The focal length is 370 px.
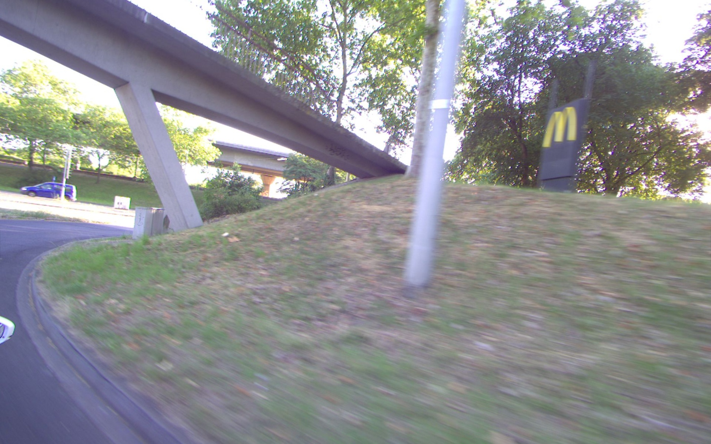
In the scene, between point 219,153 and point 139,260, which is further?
point 219,153

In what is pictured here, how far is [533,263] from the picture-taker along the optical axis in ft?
18.3

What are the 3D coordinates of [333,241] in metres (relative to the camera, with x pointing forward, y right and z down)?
(7.65, -0.48, 0.19)

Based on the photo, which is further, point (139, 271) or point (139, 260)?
point (139, 260)

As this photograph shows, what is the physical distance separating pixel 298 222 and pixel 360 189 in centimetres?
269

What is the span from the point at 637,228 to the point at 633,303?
2280 mm

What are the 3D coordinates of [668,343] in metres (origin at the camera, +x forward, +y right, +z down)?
(3.76, 3.21, 1.10)

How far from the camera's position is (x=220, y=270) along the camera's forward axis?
284 inches

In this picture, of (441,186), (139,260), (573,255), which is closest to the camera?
(441,186)

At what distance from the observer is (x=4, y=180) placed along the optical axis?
52165 mm

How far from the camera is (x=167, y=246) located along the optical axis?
8.90 meters

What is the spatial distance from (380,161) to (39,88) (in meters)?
64.2

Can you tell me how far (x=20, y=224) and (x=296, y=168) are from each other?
54.8 meters

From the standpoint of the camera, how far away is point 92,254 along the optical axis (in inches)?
325

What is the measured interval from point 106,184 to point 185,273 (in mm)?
71459

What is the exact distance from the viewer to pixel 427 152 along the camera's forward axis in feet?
16.6

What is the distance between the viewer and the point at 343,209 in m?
9.66

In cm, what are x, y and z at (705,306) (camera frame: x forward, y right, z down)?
(426, 406, 83)

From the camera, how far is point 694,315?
13.4ft

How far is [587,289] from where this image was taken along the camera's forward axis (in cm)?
489

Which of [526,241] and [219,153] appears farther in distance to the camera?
[219,153]

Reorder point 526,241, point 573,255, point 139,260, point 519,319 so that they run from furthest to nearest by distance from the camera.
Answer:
point 139,260, point 526,241, point 573,255, point 519,319

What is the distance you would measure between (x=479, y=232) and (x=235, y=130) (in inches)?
411
